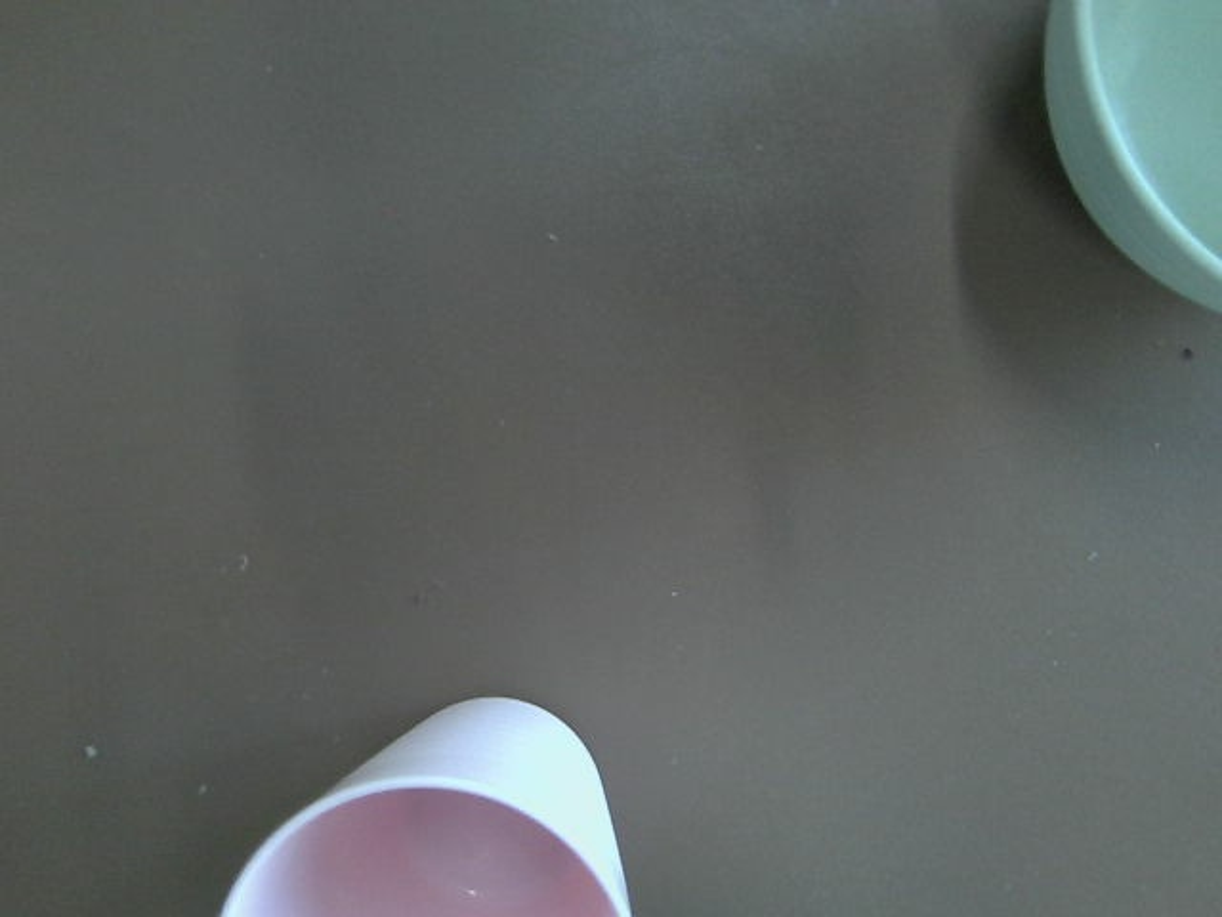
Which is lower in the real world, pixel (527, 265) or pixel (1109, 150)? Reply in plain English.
It's pixel (527, 265).
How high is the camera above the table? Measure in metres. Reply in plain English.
It's 0.233 m up.
